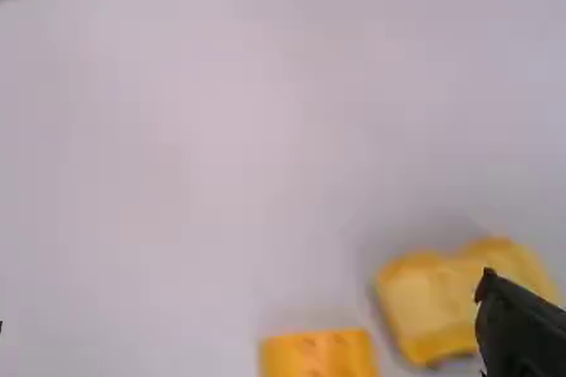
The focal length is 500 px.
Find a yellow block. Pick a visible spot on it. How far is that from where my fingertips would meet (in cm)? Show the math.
Where the fingertips would meet: pixel (235, 307), depth ≈ 9.5 cm
Yellow block: pixel (328, 364), depth ≈ 25.5 cm
Forward = object depth − fingertip depth = 25.5 − 9.5 = 16.0 cm
Right of the fingertips ≈ 4.9 cm
Down from the fingertips ≈ 8.8 cm
Straight-line distance = √(forward² + right² + down²) = √(16.0² + 4.9² + 8.8²) = 18.9 cm
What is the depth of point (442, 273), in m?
0.266
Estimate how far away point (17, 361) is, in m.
0.268
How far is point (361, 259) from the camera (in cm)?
31.3
